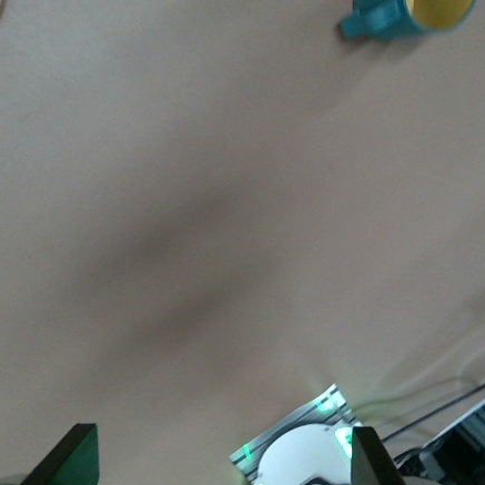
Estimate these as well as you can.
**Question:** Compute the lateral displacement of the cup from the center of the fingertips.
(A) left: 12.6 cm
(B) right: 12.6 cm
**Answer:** B

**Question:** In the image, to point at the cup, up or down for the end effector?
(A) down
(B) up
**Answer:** B

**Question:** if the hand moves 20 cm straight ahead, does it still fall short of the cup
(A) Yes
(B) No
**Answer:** A

